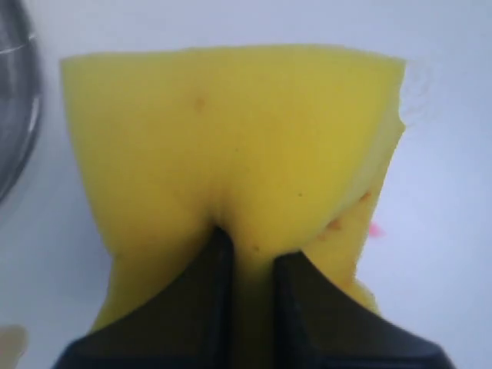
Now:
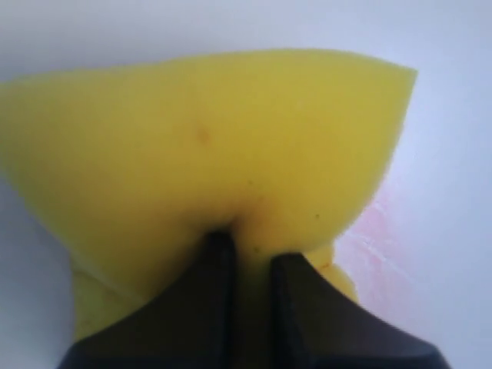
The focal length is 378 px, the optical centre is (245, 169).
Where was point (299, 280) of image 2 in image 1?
on the gripper
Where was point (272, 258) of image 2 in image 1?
on the gripper
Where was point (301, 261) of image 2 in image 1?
on the gripper
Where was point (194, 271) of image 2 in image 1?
on the gripper
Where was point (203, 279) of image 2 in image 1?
on the gripper
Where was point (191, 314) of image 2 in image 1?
on the gripper
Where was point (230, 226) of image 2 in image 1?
moved
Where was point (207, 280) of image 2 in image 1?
on the gripper
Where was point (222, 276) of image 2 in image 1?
on the gripper
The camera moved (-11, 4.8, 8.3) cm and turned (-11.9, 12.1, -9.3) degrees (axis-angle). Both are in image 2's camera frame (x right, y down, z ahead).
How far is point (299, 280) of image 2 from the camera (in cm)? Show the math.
Match in image 1: it moves with the camera, so can't triangulate
Estimated depth ≈ 8.4 cm
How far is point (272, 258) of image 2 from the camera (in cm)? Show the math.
Match in image 1: it moves with the camera, so can't triangulate
Estimated depth ≈ 9.8 cm
